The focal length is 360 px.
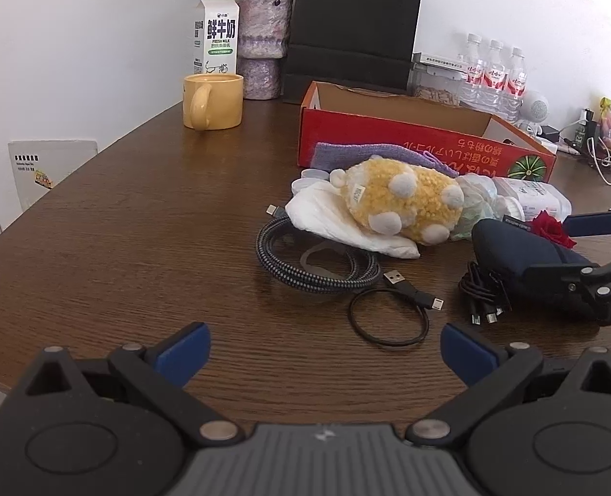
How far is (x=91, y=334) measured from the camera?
0.608 ft

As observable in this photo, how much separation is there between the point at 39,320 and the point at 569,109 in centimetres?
113.8

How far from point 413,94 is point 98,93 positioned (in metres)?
0.822

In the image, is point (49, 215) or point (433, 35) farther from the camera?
point (433, 35)

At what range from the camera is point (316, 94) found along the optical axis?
1.716ft

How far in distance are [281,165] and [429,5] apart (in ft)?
2.001

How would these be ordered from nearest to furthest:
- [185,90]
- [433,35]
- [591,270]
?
[591,270] → [185,90] → [433,35]

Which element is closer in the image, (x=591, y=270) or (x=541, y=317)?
(x=591, y=270)

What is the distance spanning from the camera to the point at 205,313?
212 mm

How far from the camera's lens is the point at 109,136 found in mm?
887

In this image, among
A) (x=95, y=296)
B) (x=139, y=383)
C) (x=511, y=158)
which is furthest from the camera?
(x=511, y=158)

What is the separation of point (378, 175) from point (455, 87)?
1.921 ft

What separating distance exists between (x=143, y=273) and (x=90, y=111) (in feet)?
2.908

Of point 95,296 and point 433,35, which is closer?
point 95,296

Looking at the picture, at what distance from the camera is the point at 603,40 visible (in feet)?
2.023

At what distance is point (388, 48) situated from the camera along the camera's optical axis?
0.638 meters

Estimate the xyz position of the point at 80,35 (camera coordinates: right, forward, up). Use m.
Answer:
(-0.631, 0.725, 0.573)

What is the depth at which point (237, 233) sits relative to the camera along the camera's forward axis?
288 mm

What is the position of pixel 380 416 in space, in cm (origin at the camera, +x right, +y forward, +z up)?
(3.6, 16.3, -8.4)

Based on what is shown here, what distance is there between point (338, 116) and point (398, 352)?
0.866ft

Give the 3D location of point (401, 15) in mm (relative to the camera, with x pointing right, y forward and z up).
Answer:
(186, 597, 464)

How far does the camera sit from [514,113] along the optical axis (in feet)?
2.436

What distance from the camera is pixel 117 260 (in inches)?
9.64
